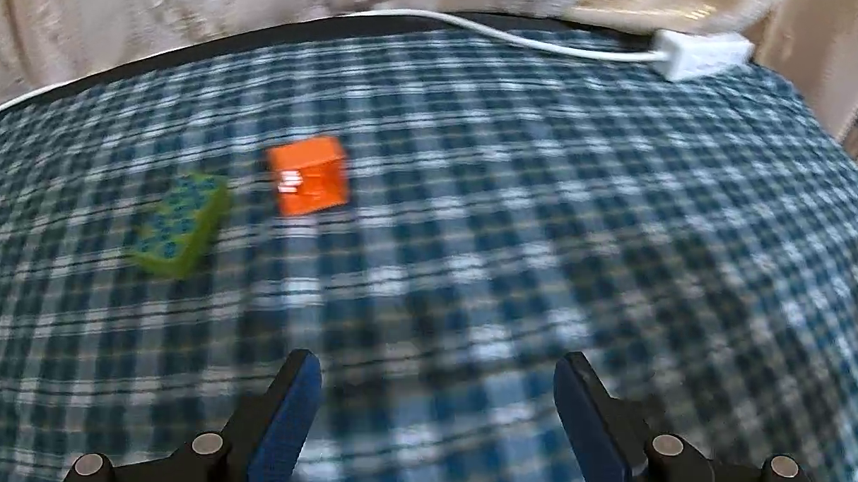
If the gripper were lined up over the green block at (176, 237) but meant to reach the orange cube at (309, 170), which way should it shift in the image, left or right?
[A] right
[B] left
=> A
Asked to hand over the right-hand one of the two as seen in the picture, which would you give, the green block at (176, 237) or the orange cube at (309, 170)?
[A] the orange cube
[B] the green block
=> A
